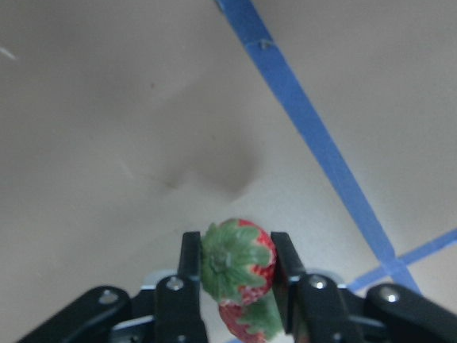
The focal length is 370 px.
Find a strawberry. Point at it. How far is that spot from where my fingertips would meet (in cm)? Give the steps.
Where the fingertips would meet: pixel (236, 255), depth ~ 15.9 cm
Strawberry: pixel (237, 248), depth ~ 12.8 cm
Ahead = object depth - fingertip depth = 12.8 - 15.9 = -3.1 cm
Right of the fingertips ~ -0.2 cm
Down from the fingertips ~ -1.0 cm
Total distance = sqrt(ahead**2 + right**2 + down**2) = sqrt((-3.1)**2 + (-0.2)**2 + (-1.0)**2) = 3.3 cm
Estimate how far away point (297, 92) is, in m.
0.141
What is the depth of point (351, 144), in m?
0.155
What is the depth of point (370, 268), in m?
0.194
